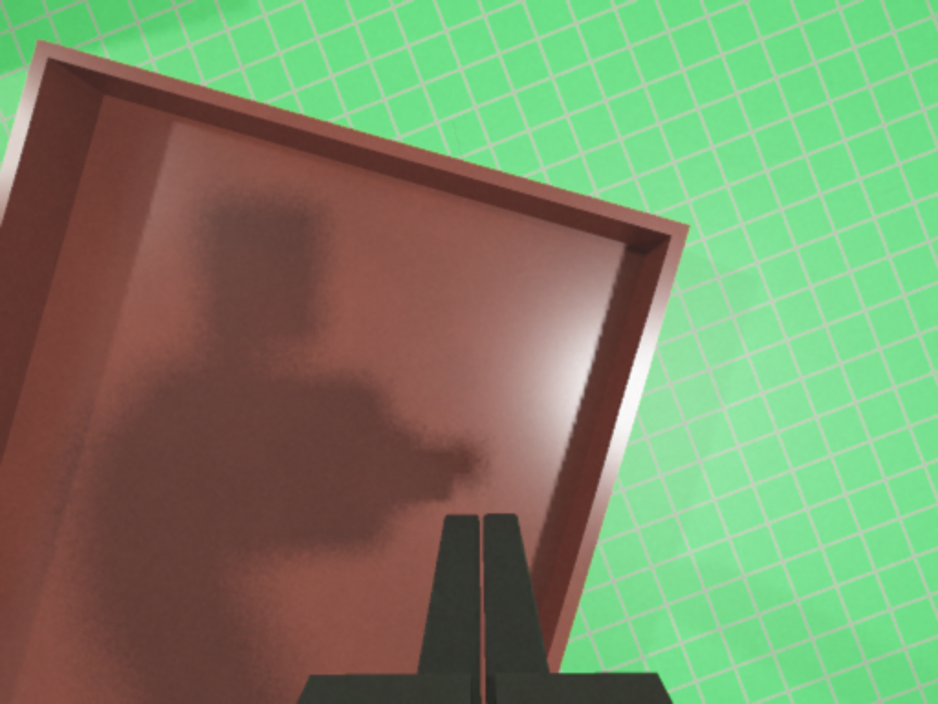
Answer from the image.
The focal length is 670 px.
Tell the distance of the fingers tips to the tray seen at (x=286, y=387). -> Approximately 9.8cm
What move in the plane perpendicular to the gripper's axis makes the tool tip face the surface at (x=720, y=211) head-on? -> Right 7.9cm and up 8.8cm
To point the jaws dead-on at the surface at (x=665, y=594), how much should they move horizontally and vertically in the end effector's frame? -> Right 6.1cm and down 3.8cm
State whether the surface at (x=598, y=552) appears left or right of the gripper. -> Right
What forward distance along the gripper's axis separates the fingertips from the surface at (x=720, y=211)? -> Approximately 7.2cm
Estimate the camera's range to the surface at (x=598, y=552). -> Approximately 22.1cm
